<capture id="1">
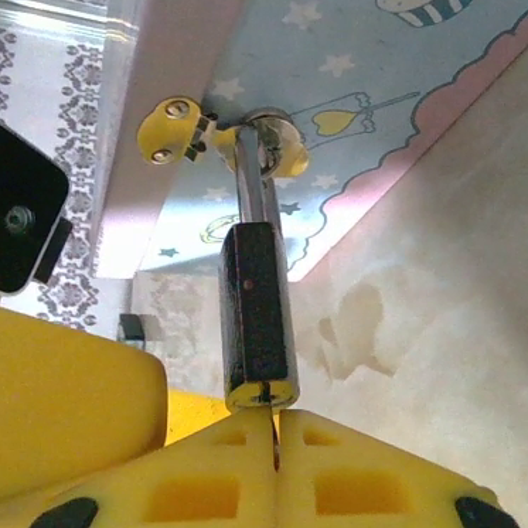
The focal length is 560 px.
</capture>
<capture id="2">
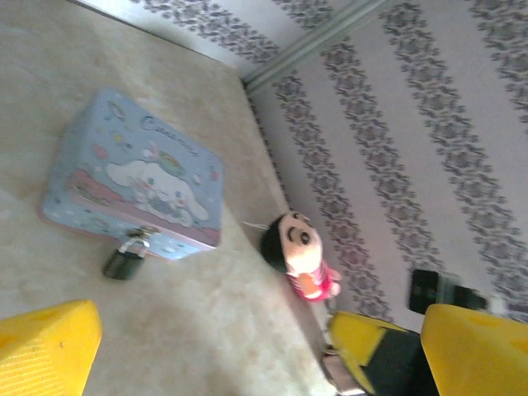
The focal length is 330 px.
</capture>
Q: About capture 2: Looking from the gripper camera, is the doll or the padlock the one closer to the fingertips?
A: the padlock
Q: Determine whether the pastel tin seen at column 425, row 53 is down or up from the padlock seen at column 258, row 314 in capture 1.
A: up
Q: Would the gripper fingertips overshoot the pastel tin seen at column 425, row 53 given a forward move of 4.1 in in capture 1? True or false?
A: true
